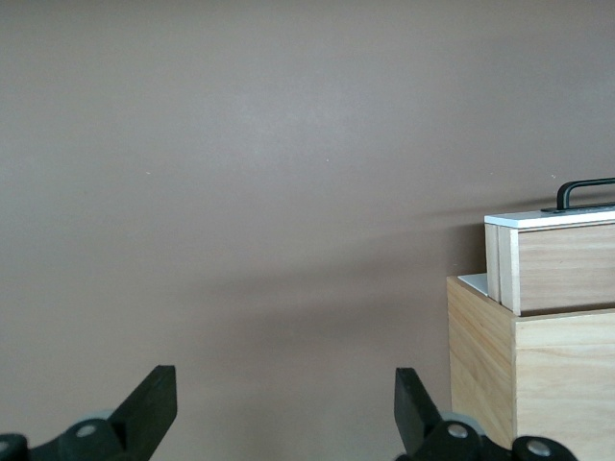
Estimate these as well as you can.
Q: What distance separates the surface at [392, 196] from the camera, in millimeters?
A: approx. 585 millimeters
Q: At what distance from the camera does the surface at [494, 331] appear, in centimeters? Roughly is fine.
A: approx. 45 centimeters
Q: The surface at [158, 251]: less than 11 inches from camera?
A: no
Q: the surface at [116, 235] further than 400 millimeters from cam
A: yes
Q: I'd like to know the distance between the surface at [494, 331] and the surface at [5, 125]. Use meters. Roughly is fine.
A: approx. 0.75 meters
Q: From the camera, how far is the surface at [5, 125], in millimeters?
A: approx. 560 millimeters
